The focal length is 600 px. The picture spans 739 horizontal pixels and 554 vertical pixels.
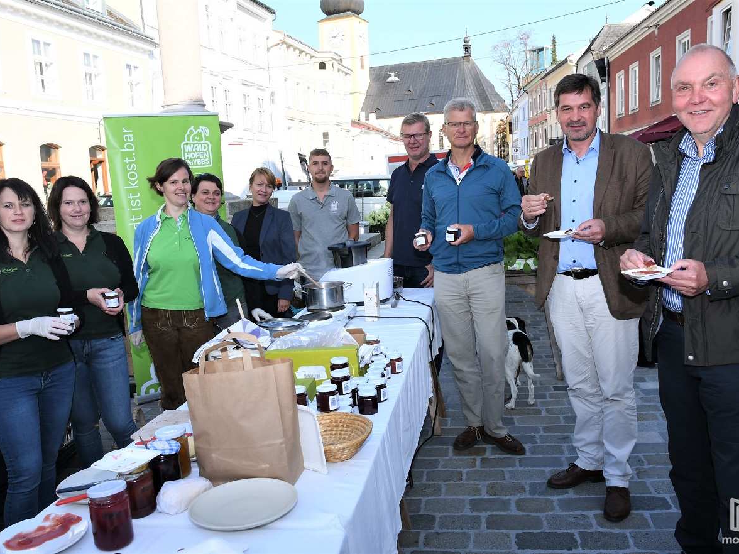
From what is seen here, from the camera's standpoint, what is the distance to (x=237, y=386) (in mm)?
1719

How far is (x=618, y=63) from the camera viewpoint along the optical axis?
81.9 feet

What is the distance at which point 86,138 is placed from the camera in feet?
70.4

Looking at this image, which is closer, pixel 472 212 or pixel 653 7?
pixel 472 212

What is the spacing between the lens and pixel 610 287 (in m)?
3.06

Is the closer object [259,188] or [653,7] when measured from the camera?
[259,188]

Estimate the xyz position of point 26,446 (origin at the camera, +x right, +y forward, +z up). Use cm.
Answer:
(-158, 279, -78)

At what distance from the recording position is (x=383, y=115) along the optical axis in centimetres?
6942

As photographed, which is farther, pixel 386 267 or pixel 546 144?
pixel 546 144

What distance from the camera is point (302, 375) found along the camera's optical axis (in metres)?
2.61

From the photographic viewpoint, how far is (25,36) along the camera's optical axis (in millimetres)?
18629

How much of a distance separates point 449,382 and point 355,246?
6.67 feet

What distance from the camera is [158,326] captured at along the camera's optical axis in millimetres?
3849

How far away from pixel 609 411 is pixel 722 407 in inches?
40.9

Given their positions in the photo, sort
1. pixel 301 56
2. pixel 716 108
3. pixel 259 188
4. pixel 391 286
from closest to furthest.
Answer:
pixel 716 108 → pixel 391 286 → pixel 259 188 → pixel 301 56

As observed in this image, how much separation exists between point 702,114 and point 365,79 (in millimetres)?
69981

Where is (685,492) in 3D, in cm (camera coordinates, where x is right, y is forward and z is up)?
(134, 254, -91)

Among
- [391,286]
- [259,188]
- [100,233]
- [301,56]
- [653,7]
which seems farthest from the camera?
[301,56]

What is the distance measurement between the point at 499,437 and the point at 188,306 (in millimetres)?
2203

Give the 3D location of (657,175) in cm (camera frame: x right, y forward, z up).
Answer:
(118, 245, 41)

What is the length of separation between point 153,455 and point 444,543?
5.75 feet

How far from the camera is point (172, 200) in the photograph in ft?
12.4

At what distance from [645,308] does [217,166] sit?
434 centimetres
